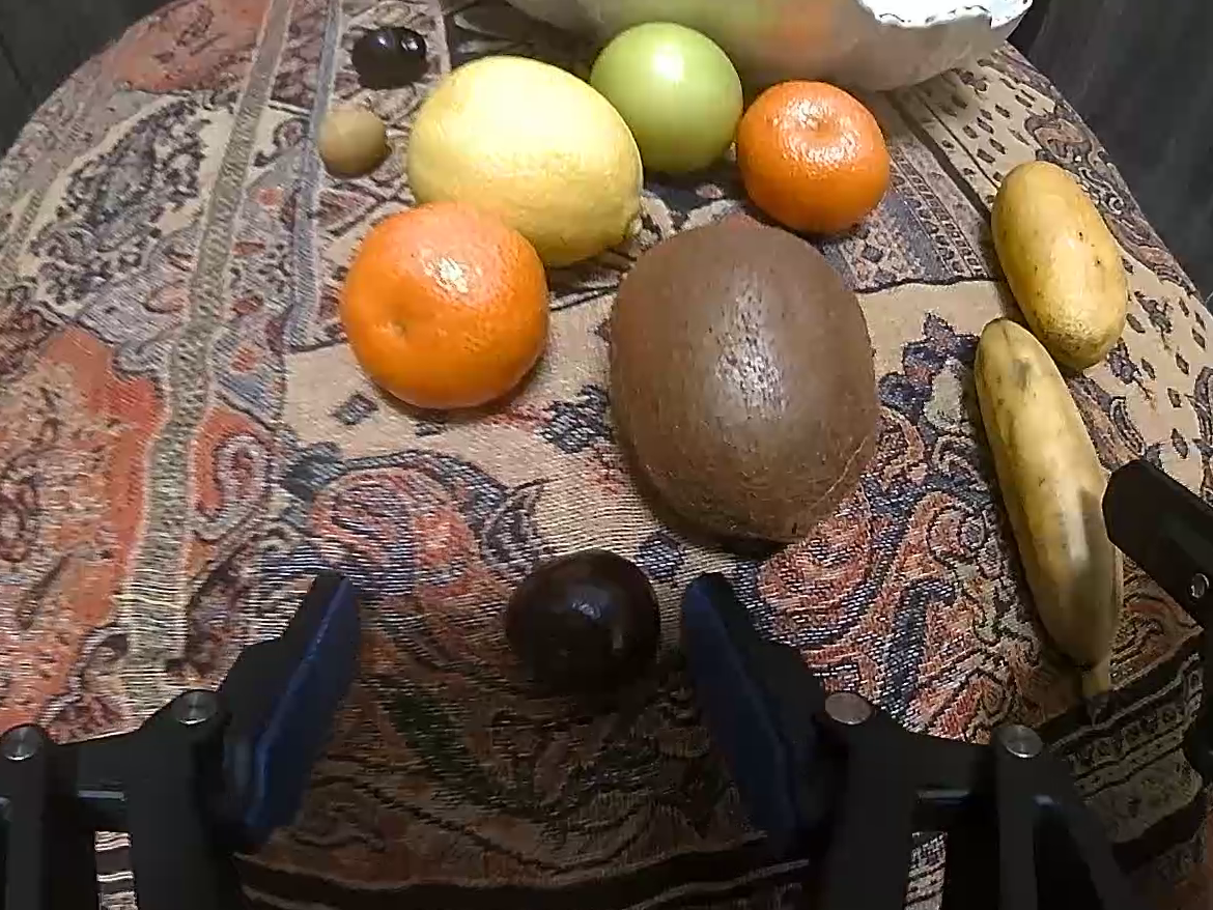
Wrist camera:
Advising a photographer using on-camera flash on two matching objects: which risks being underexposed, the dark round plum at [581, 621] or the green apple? the green apple
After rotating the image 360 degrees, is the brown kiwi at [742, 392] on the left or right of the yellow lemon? right
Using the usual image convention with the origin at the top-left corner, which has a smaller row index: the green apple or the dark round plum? the green apple
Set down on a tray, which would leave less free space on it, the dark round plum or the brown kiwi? the brown kiwi
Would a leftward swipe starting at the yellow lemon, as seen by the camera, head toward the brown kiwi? no
